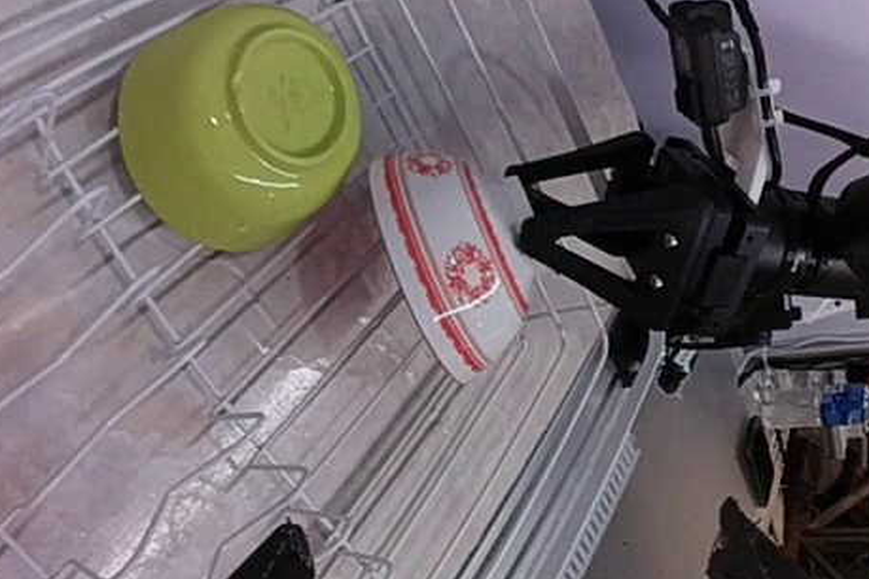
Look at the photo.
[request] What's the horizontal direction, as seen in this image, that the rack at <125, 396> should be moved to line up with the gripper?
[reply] Right
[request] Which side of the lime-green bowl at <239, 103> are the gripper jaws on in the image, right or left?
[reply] Right
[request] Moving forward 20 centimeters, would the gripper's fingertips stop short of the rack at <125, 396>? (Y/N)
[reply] N
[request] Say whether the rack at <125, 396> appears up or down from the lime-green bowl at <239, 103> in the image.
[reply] Down
